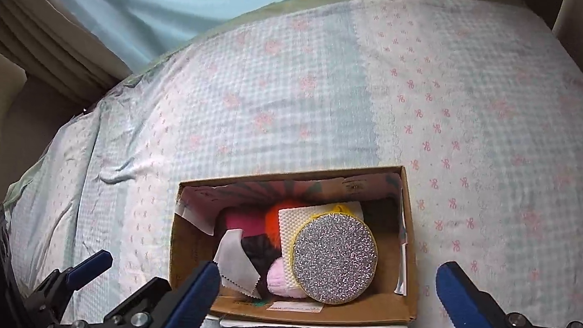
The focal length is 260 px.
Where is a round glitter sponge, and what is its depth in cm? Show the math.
Location: (333, 257)
Endpoints: (324, 303), (343, 213)
Apparent span = √((343 - 324)² + (303 - 213)²) = 92 px
True span ≈ 10.9 cm
Depth = focal length · true span / apparent span = 260 · 10.9 / 92 = 30.8 cm
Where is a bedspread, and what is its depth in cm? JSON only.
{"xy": [463, 92], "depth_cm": 38.1}
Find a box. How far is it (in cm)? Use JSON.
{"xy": [387, 306], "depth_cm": 26.4}
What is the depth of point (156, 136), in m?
0.539
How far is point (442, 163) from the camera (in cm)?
35.9
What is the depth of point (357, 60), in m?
0.451
